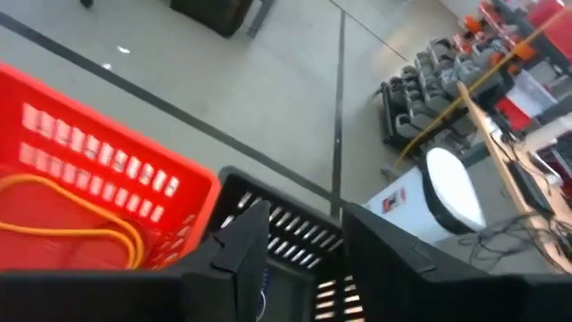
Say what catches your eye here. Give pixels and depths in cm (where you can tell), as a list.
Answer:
- orange rubber band [79, 232]
- black basket [290, 234]: 18.5 cm

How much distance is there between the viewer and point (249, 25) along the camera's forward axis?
234.6 centimetres

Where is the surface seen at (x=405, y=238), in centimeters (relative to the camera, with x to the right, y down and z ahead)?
(3.1, 2.0, 7.4)

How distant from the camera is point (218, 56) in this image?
6.401ft

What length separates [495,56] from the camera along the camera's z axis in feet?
6.18

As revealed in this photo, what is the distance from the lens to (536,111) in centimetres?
184.2

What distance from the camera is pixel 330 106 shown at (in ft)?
7.79

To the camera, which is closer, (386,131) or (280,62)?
(280,62)

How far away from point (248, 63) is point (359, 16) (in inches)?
107.02

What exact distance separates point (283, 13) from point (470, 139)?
2103 millimetres

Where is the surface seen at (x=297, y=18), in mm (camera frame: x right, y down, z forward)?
(145, -1528, 3045)

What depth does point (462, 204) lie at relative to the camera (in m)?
1.29

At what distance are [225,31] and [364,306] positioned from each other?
228.7cm

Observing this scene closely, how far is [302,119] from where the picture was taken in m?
2.07

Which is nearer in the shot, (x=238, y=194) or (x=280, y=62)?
(x=238, y=194)

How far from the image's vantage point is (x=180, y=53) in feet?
5.80

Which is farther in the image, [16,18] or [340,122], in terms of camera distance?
[340,122]

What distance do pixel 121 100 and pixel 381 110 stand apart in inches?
91.23
